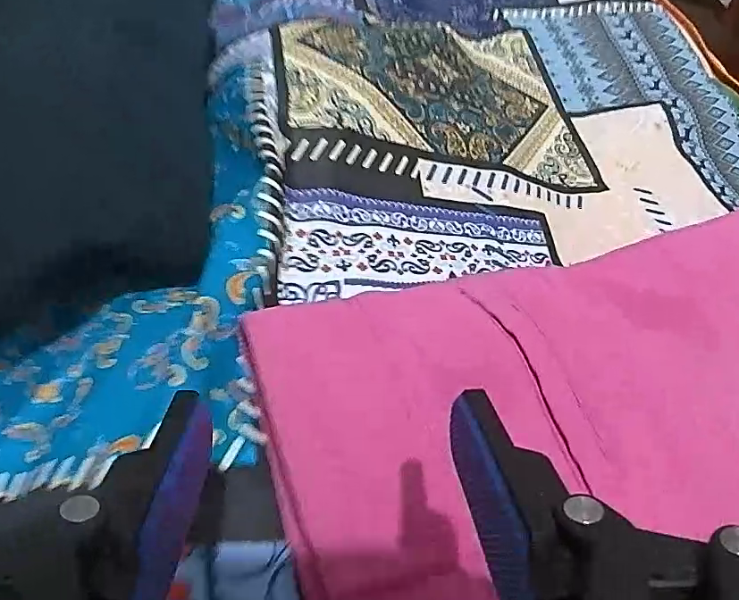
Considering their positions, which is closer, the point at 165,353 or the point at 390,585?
the point at 390,585

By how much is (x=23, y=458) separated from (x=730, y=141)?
556 millimetres

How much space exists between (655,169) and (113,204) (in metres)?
0.377

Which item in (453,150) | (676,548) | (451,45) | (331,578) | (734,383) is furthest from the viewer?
(451,45)

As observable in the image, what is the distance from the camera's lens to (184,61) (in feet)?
0.852

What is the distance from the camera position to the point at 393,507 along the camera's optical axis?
16.7 cm

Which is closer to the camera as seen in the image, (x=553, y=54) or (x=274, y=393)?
(x=274, y=393)

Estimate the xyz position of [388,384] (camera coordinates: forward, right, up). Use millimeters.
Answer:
(203, 7, -31)

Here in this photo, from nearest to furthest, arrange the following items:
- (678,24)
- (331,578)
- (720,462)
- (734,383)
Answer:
(331,578), (720,462), (734,383), (678,24)

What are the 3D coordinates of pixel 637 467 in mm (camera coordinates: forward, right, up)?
(189, 105, -66)

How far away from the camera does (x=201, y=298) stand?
0.209m

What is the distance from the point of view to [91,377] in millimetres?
215

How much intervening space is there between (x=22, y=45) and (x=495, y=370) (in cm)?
32.6

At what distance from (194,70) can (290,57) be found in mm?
81

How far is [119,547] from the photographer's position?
6.8 cm

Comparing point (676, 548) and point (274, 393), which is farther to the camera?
point (274, 393)

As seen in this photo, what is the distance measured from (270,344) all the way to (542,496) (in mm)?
134

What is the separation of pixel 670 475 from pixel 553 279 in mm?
118

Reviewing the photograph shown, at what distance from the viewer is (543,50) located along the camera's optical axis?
43.6cm

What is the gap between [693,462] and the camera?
195mm

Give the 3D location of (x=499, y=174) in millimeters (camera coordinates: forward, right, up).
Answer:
(333, 83, 78)

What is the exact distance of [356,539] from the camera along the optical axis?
157 mm

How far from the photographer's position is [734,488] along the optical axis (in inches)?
7.41
